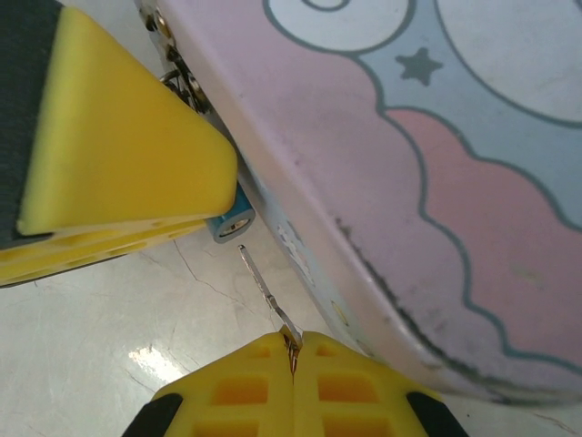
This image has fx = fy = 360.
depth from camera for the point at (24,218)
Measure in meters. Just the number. 0.048
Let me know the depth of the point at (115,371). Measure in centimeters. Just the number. 15.4
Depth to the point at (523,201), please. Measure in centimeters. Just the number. 4.3
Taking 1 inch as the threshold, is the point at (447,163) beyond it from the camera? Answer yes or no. yes
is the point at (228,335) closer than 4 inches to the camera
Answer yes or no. no
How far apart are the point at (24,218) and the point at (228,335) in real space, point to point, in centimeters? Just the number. 10.8
